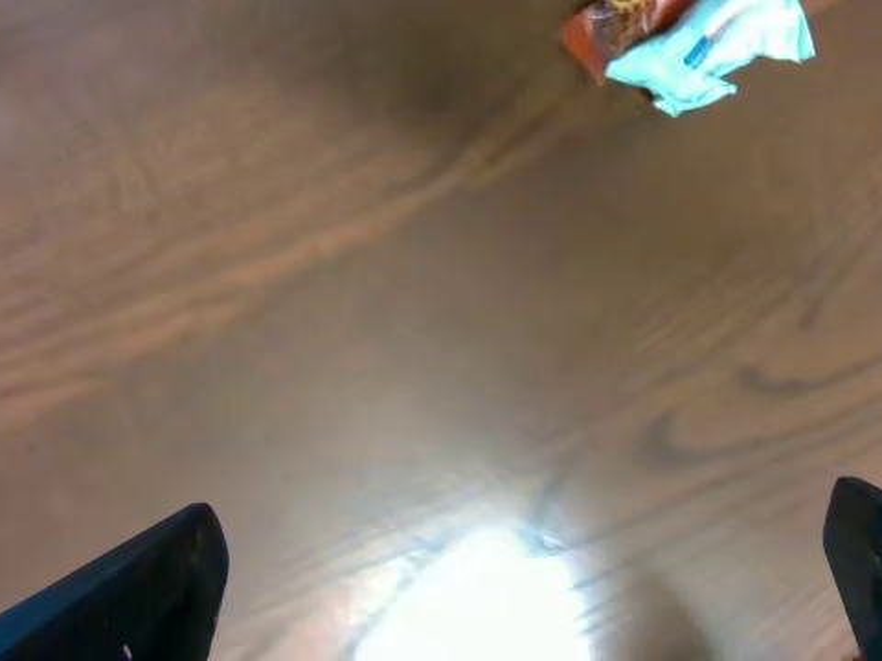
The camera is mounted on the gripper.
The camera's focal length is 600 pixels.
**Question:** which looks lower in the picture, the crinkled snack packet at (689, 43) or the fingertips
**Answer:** The fingertips

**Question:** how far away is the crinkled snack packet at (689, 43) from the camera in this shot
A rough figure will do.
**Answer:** 0.34 metres

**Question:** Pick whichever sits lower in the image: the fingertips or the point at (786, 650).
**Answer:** The point at (786, 650)

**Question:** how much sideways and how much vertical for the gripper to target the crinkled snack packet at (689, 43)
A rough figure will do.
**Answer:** Right 0.10 metres, up 0.08 metres

